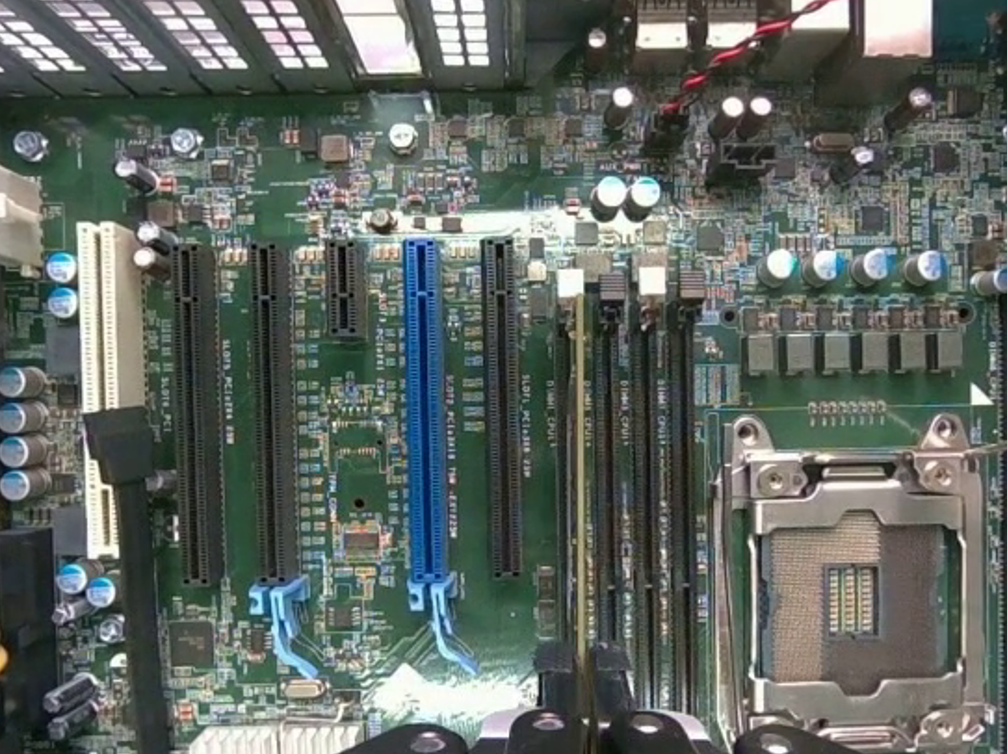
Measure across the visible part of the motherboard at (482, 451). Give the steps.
Real size ≈ 26.8 cm
Opposite edges: (17, 478), (1000, 421)
Size in the image = sqrt((1000 - 17)^2 + (478 - 421)^2) = 985 px
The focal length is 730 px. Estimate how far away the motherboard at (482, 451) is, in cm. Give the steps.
Distance = focal length * real size / size in the image = 730 * 26.8 / 985 = 19.9 cm
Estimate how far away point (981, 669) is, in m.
0.20
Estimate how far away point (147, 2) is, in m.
0.15
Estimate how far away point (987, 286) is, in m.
0.20
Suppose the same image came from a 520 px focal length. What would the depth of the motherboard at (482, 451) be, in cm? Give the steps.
Distance = focal length * real size / size in the image = 520 * 26.8 / 985 = 14.1 cm
